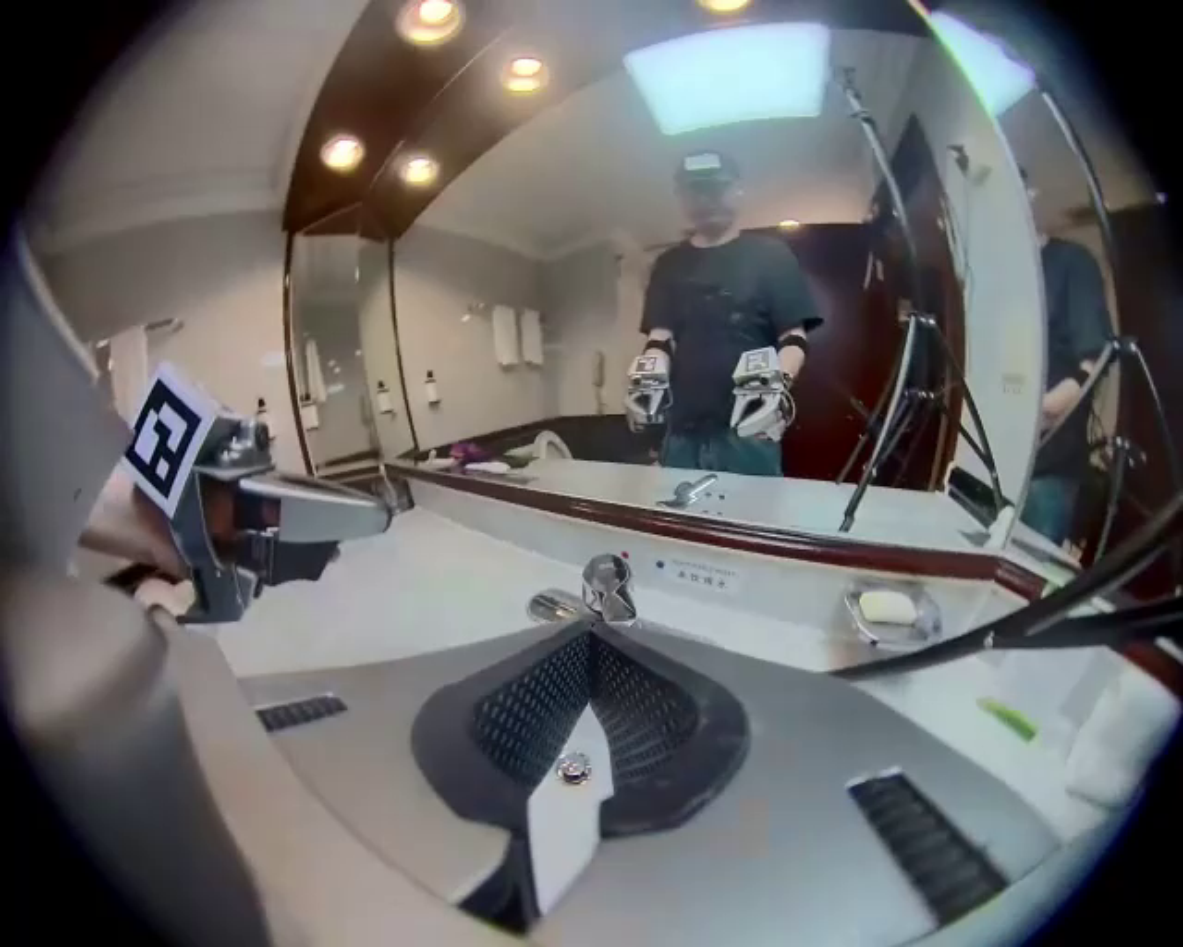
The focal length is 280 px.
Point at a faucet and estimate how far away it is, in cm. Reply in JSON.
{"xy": [605, 578], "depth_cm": 27.9}
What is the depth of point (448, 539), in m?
0.59
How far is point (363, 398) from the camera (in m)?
1.11
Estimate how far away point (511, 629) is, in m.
0.34
